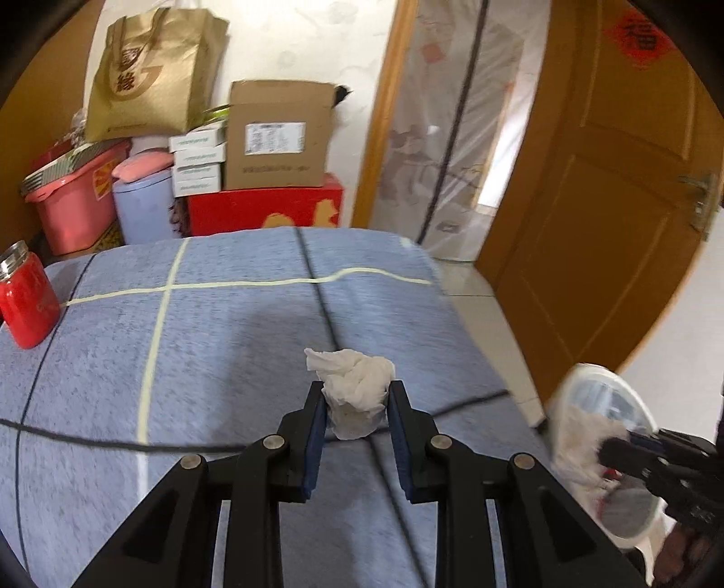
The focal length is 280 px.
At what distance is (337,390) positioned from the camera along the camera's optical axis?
106mm

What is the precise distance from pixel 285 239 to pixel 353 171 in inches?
22.00

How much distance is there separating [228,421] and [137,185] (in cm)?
61.9

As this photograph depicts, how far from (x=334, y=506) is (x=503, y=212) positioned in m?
1.46

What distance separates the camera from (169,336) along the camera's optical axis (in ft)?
0.65

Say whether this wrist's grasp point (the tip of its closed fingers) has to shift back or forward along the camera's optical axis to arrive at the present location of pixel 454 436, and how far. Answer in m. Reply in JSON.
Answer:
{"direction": "forward", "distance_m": 0.045}

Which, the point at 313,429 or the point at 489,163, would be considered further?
the point at 489,163

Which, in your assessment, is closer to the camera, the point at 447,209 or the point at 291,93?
the point at 291,93

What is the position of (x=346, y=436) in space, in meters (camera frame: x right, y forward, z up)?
(-0.005, 0.115, -0.053)

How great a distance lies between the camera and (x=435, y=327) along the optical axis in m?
0.26

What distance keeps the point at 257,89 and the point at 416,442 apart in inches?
25.73

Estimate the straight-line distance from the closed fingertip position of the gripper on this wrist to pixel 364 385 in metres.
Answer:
0.02

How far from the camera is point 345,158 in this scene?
2.411 ft

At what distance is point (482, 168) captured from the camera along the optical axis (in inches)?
43.49

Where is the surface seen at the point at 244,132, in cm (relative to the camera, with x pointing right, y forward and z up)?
(-24.9, 47.0, 40.1)

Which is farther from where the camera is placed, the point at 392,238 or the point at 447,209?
the point at 447,209

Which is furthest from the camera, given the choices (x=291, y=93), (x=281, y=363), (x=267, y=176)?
(x=267, y=176)

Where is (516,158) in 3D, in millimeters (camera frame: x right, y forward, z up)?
(783, 1052, 781)

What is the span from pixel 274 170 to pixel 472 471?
2.188 ft

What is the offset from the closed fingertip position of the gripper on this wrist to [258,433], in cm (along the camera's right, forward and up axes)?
(-6.5, 2.9, -4.1)

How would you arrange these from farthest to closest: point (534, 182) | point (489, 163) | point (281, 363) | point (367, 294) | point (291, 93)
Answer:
point (489, 163) > point (534, 182) > point (291, 93) > point (367, 294) > point (281, 363)

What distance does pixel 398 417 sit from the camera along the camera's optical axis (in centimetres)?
9.4

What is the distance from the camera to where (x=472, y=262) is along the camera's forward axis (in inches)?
59.62

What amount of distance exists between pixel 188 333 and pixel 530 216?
131.5 centimetres

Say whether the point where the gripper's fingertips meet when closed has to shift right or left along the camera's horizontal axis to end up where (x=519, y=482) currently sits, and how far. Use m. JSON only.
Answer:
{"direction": "right", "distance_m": 0.044}

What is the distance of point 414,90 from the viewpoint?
31.85 inches

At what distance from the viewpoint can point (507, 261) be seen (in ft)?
3.97
